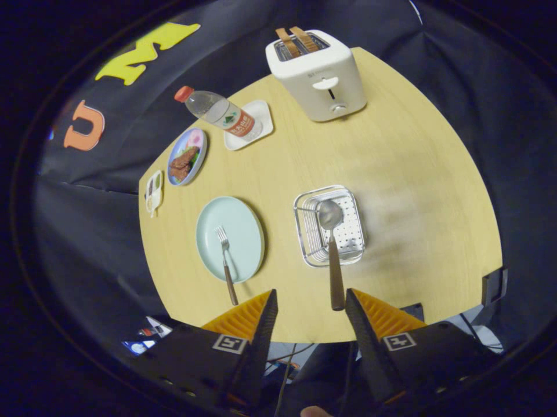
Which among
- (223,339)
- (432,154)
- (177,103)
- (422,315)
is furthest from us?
(177,103)

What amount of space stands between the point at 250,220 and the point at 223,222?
0.082 m

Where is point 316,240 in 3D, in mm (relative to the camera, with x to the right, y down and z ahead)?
(61, 59, 297)

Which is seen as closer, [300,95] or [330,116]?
[300,95]

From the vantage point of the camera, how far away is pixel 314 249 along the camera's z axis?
0.289 metres

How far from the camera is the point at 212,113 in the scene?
0.912 ft

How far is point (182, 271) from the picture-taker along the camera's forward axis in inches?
19.74

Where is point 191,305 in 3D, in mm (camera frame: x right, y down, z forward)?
(-304, 353, 480)

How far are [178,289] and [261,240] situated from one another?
1.488 ft

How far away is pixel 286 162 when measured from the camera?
35.5 centimetres

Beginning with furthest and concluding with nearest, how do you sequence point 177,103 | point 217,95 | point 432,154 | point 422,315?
point 177,103 > point 217,95 > point 432,154 > point 422,315

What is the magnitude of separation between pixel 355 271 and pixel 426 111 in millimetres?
372

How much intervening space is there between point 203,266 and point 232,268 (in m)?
0.119

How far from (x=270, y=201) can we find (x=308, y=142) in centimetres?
15.0

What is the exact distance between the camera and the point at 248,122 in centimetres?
35.0

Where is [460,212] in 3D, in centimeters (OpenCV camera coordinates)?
(27.9, 0.5, 18.5)

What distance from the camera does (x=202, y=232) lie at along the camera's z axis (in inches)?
16.93

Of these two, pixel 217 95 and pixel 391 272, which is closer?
pixel 391 272

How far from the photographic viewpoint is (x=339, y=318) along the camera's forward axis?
0.861ft

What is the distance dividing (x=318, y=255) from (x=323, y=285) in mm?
64

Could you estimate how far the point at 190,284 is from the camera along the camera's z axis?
1.572ft

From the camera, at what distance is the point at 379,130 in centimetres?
27.0
